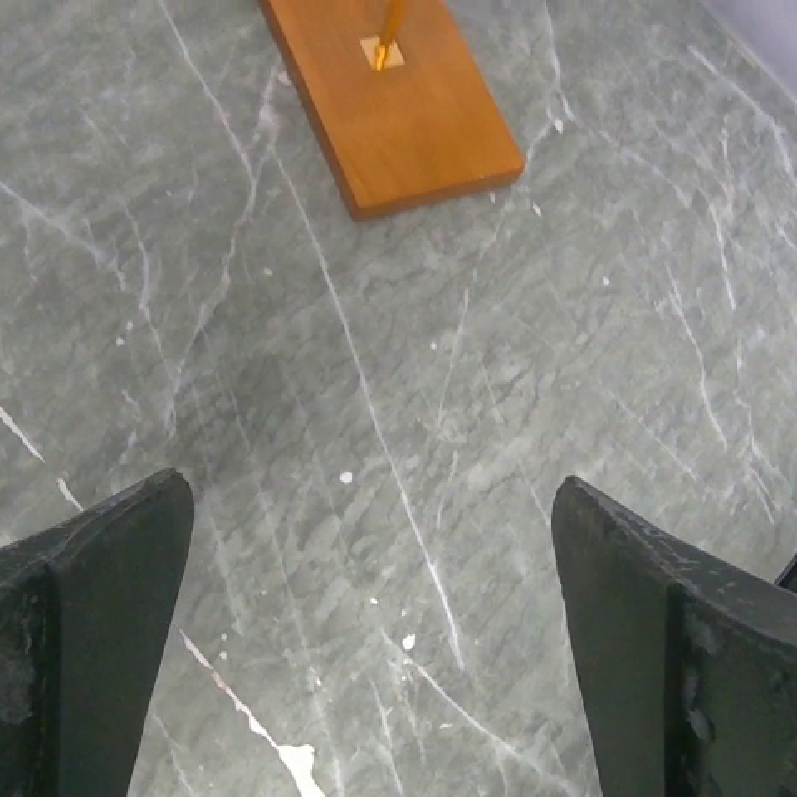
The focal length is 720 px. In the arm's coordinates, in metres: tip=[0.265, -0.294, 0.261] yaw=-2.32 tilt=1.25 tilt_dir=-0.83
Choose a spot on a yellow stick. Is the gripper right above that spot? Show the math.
Yellow stick: pixel (384, 42)
Going straight down, the gripper lands at: (279, 592)
Error right in the picture: about 0.039 m
Error up in the picture: about 0.341 m
Picture right, in the arm's axes = (cos(yaw), sin(yaw)) = (cos(-2.32), sin(-2.32)) = (-0.681, -0.732)
Picture up, in the arm's axes = (-sin(yaw), cos(yaw)) = (0.732, -0.681)
Move = error right * picture right + error up * picture up = 0.039 * (-0.681, -0.732) + 0.341 * (0.732, -0.681) = (0.223, -0.261) m
New position = tip + move = (0.265, -0.294) + (0.223, -0.261) = (0.488, -0.555) m
Length of the move = sqrt(0.223^2 + (-0.261)^2) = 0.343 m
Lined up (within 0.02 m)? 0.343 >= 0.02, so no
